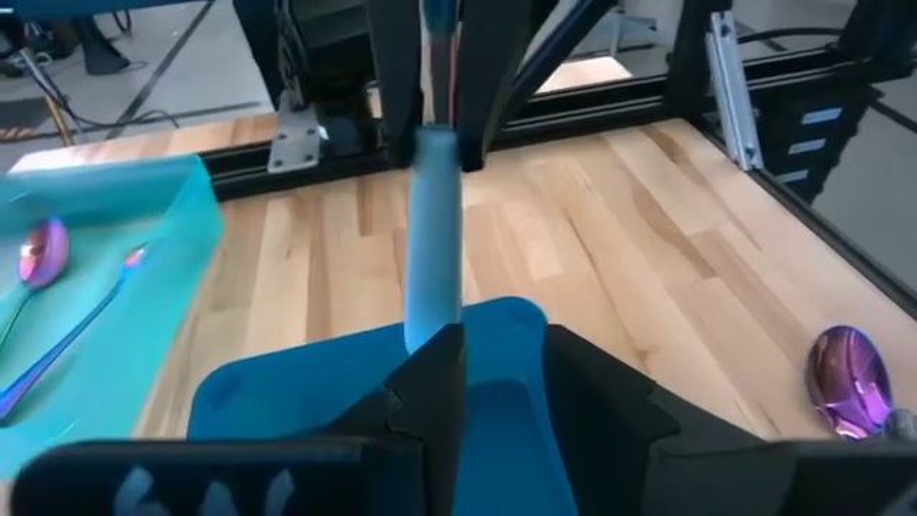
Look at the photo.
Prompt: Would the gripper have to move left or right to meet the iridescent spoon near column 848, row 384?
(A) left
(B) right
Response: (B)

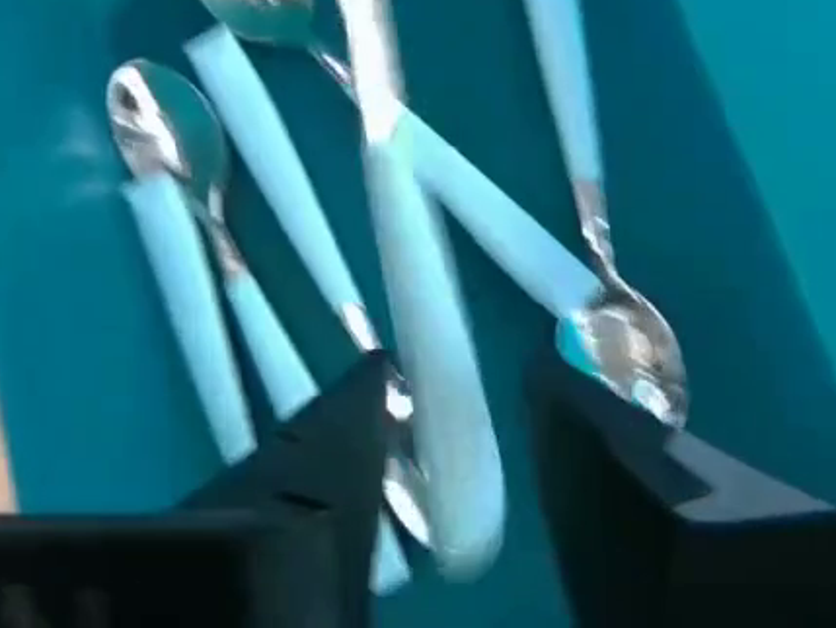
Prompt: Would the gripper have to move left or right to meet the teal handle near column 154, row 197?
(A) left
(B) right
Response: (A)

